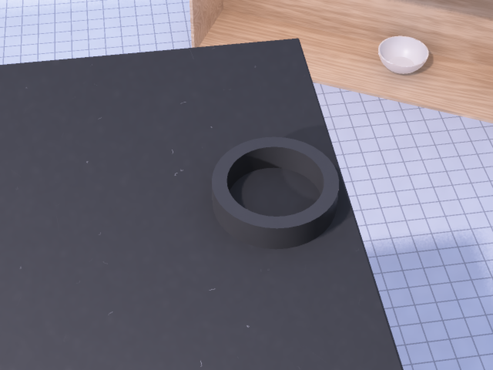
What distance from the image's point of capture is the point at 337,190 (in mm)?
690

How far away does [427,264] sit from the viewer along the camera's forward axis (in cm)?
156.2

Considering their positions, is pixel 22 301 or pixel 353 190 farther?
pixel 353 190

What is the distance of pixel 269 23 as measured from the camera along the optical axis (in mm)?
2041

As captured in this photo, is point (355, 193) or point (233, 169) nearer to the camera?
point (233, 169)

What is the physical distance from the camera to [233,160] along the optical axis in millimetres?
713

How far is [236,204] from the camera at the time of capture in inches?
26.75

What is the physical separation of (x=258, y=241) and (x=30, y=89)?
27.6 cm

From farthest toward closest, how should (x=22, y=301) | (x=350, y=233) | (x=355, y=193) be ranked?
(x=355, y=193) → (x=350, y=233) → (x=22, y=301)

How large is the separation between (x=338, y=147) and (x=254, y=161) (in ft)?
3.450

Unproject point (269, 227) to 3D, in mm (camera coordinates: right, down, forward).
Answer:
(17, 32, 663)

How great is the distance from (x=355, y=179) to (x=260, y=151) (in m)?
1.000

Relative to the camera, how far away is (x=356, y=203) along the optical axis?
166.1cm

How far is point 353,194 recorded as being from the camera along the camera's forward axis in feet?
5.503

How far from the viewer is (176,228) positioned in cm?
69.4

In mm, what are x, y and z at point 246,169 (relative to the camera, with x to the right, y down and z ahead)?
(0, -12, 732)

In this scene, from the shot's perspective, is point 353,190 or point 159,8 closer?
point 353,190

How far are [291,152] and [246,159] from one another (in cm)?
3.7

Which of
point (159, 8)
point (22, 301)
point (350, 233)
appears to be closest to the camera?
point (22, 301)

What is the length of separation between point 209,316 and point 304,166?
159mm

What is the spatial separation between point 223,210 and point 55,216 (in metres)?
0.135

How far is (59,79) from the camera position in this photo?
820mm

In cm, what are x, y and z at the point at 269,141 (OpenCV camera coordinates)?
(1.9, -3.6, 72.8)
